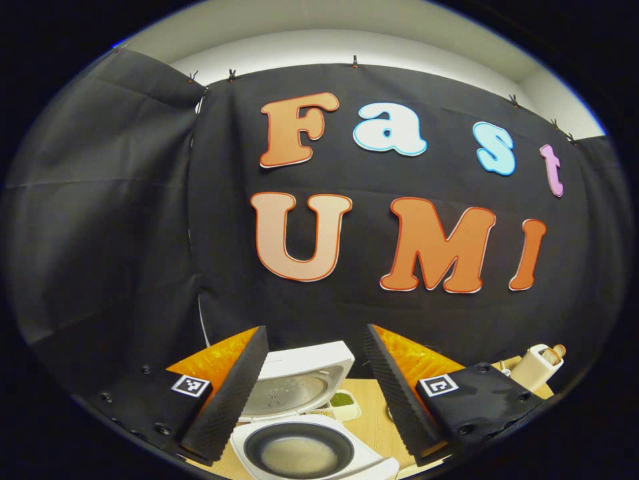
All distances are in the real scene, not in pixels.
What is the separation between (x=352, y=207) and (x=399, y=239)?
17.7cm

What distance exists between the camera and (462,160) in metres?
0.54

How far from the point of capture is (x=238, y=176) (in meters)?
0.69

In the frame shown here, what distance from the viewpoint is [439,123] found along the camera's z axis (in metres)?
0.54

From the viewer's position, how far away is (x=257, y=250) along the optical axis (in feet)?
2.25

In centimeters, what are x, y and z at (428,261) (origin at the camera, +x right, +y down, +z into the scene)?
(33.6, 7.4, 58.9)

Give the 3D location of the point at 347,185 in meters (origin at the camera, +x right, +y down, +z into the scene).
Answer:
(0.085, -0.184, 0.614)

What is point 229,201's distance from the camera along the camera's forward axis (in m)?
0.70

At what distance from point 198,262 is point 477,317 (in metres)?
1.08

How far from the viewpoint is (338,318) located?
66.4cm

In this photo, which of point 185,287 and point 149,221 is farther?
point 185,287

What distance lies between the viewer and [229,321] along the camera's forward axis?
0.76m

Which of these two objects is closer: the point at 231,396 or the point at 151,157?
the point at 231,396

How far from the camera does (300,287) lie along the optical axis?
676 millimetres

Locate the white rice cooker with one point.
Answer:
(315, 461)

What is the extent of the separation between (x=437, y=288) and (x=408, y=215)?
0.28 metres

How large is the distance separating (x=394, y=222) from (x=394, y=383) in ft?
1.87

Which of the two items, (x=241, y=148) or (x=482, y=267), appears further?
(x=241, y=148)
